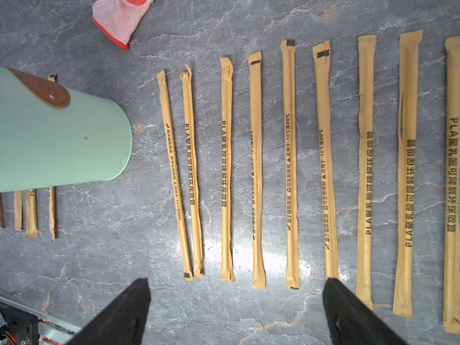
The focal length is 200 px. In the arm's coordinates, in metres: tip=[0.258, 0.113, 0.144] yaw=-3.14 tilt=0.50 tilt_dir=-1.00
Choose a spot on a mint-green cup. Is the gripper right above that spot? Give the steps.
Mint-green cup: at (15, 144)
Going straight down, the gripper lands at: (269, 220)
Offset right in the picture ≈ -0.184 m
Offset up in the picture ≈ 0.068 m
Picture right, in the arm's axes = (cos(yaw), sin(yaw)) = (cos(-3.14), sin(-3.14)) = (-1.000, -0.002)
Picture up, in the arm's axes = (-sin(yaw), cos(yaw)) = (0.002, -1.000)
Move = offset right * picture right + offset up * picture up = -0.184 * (-1.000, -0.002) + 0.068 * (0.002, -1.000) = (0.184, -0.068) m
Target = tip + move = (0.258, 0.113) + (0.184, -0.068) = (0.442, 0.045) m
Length of the move = sqrt(0.184^2 + (-0.068)^2) = 0.196 m
Lined up (within 0.02 m)? 0.196 >= 0.02, so no
